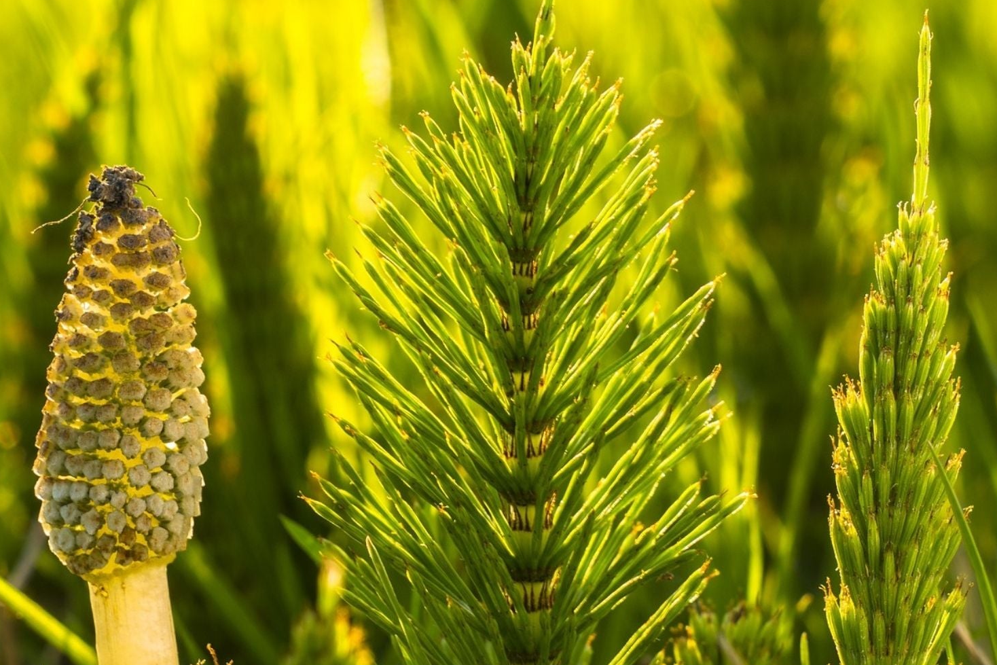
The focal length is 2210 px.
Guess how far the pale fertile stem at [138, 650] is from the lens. 261mm
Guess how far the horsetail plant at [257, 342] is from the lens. 397mm
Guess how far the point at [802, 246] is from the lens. 428mm
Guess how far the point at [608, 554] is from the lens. 257mm
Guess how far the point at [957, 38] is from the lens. 527mm
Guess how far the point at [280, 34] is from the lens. 474mm
